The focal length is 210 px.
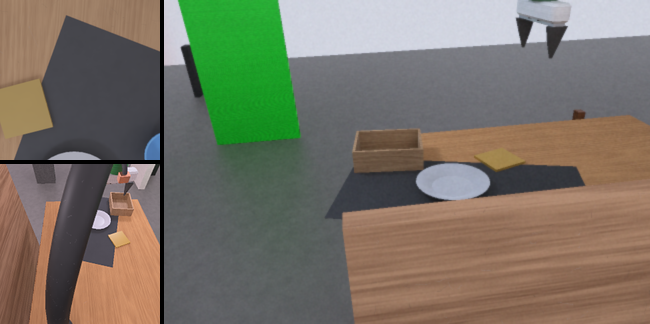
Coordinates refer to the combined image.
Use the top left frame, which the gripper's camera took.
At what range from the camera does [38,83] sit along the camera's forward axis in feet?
1.249

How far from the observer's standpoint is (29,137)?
39.1 centimetres

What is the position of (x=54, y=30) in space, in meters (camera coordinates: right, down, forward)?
(-0.046, -0.087, 0.384)

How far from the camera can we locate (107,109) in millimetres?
388

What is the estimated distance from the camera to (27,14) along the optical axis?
1.258ft

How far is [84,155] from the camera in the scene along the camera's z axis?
37.4 centimetres

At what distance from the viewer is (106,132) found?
39.0 centimetres

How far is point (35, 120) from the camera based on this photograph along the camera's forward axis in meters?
0.383

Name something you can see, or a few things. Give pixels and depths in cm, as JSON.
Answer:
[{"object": "tile", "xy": [22, 108], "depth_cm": 38.3}]

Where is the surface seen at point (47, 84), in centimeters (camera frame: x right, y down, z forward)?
(-5.9, 0.8, 38.7)

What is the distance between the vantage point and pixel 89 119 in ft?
1.277
